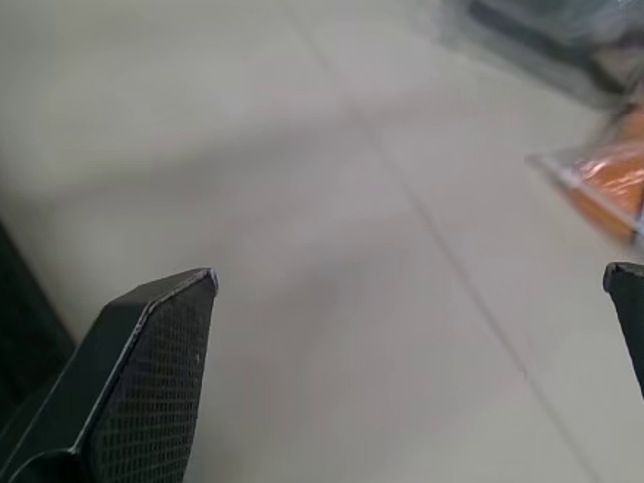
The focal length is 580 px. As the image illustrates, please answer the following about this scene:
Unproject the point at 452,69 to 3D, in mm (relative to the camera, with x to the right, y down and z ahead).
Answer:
(93, -121, 407)

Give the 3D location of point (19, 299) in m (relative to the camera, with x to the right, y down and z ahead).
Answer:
(-0.108, 0.021, 0.206)

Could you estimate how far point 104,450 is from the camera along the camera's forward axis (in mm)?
61

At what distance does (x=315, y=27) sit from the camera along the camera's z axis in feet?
1.192

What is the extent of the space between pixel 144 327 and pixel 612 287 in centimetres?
7.8

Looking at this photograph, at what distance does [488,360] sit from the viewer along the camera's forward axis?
0.986 ft

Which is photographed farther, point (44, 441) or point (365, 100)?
point (365, 100)

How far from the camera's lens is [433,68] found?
39.8cm

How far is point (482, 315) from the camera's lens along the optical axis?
0.314 metres

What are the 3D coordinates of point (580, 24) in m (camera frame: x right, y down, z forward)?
(0.176, -0.148, 0.389)

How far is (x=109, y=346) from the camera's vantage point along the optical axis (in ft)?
0.228

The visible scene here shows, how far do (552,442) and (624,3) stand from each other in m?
0.310

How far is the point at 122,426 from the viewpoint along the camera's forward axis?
0.211ft

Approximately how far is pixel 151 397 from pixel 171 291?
1.7 centimetres

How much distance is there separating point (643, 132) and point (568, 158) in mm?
53

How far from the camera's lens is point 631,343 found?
0.305ft

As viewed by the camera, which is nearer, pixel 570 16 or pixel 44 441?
pixel 44 441

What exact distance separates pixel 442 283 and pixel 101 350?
0.261 metres

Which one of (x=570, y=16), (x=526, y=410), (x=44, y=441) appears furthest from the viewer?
(x=570, y=16)

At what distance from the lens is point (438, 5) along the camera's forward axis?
385 mm

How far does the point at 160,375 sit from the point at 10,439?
2.0cm

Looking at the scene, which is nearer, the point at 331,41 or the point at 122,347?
the point at 122,347

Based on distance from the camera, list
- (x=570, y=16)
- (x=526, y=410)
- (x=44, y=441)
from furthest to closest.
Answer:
(x=570, y=16)
(x=526, y=410)
(x=44, y=441)
